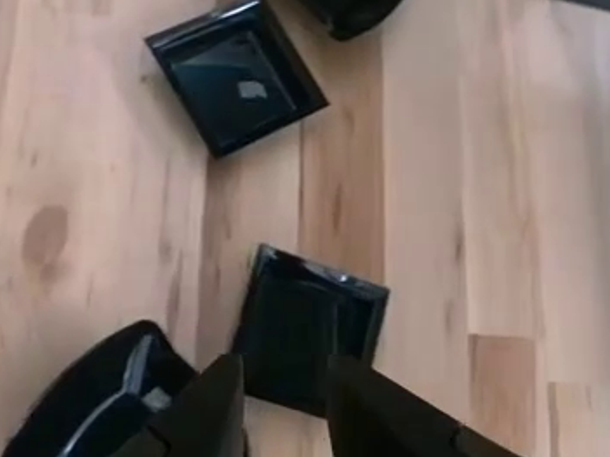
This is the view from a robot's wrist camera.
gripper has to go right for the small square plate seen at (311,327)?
yep

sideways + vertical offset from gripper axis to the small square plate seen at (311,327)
20 mm right and 47 mm down

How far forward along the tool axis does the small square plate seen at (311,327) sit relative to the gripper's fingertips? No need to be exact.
121 mm

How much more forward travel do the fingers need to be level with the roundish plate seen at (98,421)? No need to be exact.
80 mm

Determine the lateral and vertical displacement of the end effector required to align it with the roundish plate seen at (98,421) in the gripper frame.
62 mm left and 66 mm down

